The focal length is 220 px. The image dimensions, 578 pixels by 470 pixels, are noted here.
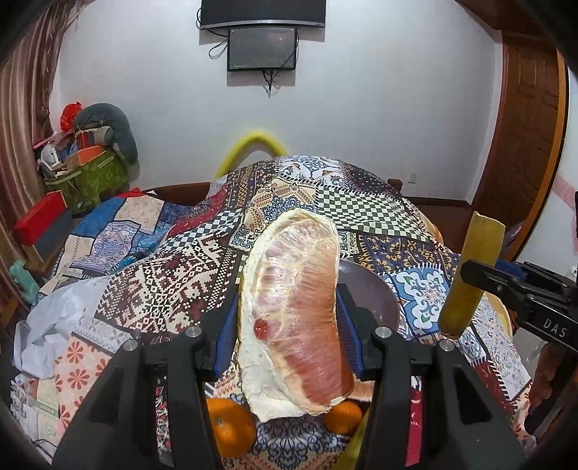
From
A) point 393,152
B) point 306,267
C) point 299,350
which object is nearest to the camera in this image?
point 299,350

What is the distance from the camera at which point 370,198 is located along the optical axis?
1.864 feet

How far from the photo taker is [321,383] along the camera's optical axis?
0.084 meters

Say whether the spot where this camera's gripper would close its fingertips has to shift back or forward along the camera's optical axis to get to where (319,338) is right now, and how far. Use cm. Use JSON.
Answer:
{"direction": "back", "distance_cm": 3.7}

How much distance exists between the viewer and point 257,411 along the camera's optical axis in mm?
80

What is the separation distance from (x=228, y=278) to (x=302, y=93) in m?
1.274

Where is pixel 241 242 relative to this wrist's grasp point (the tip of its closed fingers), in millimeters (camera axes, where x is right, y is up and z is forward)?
(-90, 18, 282)

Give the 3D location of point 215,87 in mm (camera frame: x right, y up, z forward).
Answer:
(-450, 886, 1092)

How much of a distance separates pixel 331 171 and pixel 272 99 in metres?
0.883

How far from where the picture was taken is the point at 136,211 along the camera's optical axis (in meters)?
0.742

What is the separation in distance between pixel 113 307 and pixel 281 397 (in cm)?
32.4

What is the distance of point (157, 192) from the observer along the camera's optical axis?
835mm

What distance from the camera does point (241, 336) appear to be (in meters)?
0.091

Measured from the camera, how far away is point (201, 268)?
0.313 m

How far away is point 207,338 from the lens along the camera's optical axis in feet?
0.240

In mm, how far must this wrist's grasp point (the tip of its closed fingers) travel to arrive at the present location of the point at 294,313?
32

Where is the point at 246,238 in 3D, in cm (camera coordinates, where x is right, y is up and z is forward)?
(-8.2, -1.0, 42.3)

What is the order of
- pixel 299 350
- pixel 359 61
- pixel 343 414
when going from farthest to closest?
pixel 359 61
pixel 343 414
pixel 299 350

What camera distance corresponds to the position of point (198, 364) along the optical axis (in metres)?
0.062

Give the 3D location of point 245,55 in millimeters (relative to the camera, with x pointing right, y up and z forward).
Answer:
(-246, 995, 939)

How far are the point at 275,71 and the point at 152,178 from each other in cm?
111.9

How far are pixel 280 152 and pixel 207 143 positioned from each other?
492 millimetres

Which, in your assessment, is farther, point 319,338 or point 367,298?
point 367,298

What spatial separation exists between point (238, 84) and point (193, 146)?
0.501 meters

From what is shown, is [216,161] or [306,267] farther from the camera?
[216,161]

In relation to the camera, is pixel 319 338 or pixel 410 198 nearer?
pixel 319 338

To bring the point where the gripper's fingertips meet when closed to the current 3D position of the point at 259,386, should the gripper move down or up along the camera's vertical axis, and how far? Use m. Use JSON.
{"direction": "down", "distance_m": 0.036}
